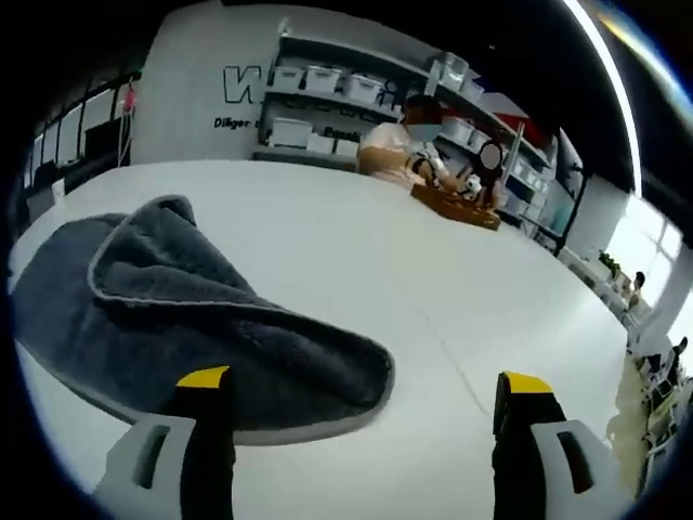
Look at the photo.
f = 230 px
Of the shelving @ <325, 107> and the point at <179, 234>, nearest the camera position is the point at <179, 234>.
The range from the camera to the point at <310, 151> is 1.90 m.
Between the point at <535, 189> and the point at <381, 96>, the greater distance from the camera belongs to the point at <535, 189>.
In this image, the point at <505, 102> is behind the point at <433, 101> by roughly 1.42 m.
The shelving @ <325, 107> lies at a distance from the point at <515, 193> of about 3.44 m.
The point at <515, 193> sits 3.25 m from the camera.
